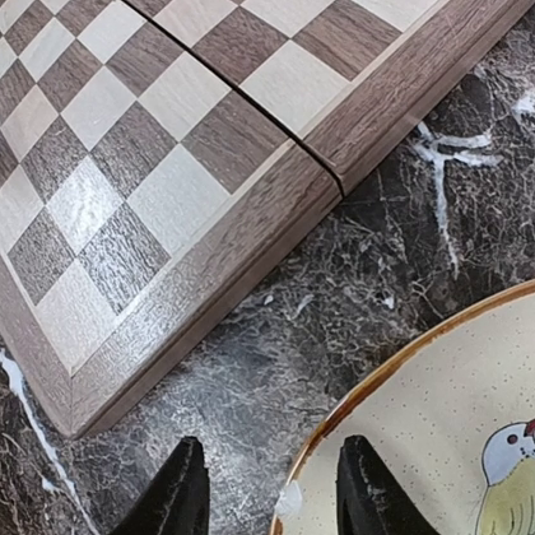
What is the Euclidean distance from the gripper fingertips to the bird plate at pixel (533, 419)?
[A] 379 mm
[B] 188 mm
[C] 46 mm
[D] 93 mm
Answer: D
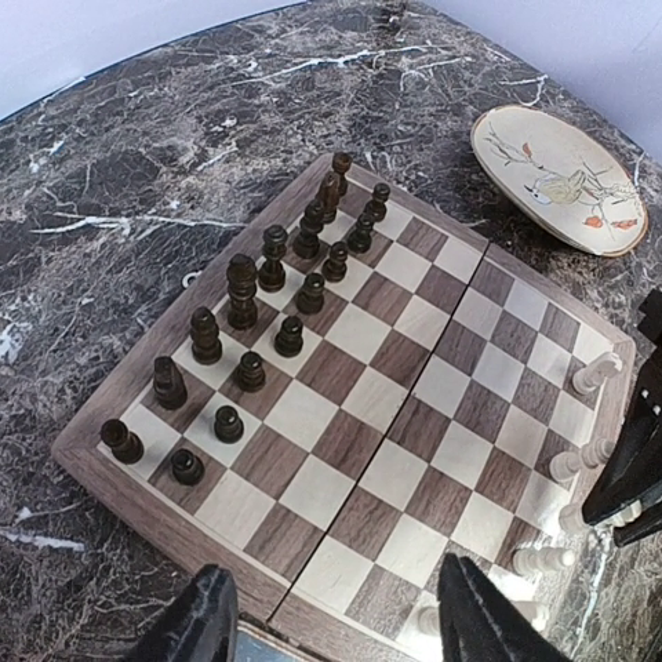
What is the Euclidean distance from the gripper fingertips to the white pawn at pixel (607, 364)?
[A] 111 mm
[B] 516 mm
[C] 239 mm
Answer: C
